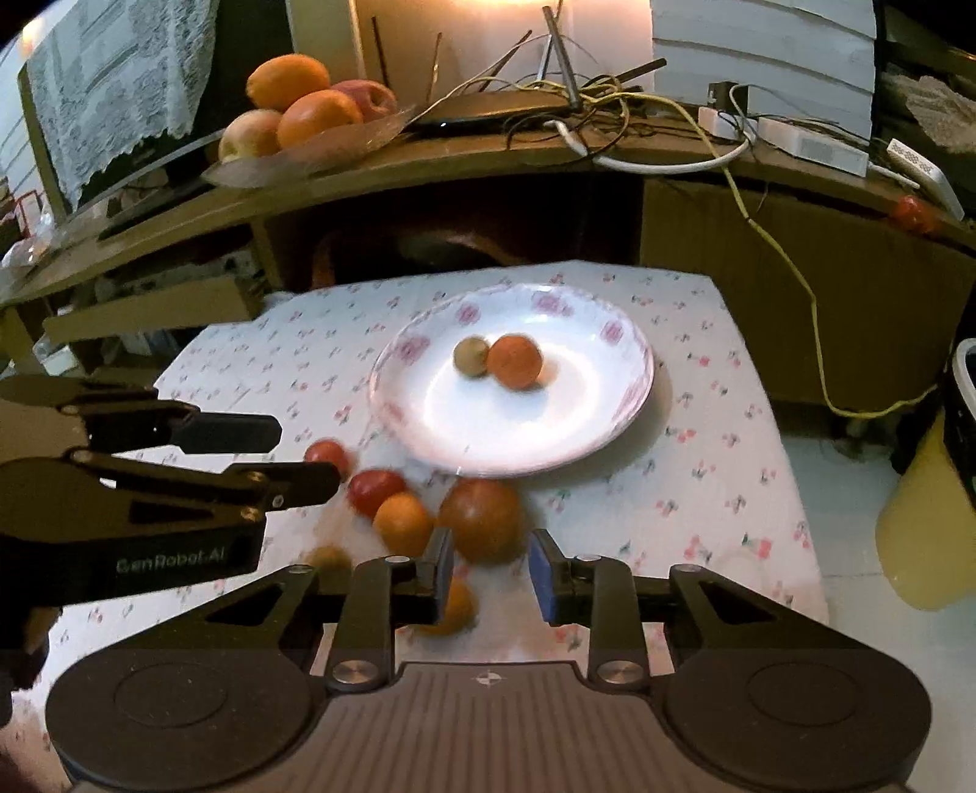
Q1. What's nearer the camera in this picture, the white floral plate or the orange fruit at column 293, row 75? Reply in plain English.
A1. The white floral plate sits closer.

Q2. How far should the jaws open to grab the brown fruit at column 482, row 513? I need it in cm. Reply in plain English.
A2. Somewhere near 4.1 cm.

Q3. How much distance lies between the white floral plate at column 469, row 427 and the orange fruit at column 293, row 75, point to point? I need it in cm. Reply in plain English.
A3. About 41.3 cm.

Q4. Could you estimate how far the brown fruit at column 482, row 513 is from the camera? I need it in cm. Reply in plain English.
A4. Roughly 20.4 cm from the viewpoint.

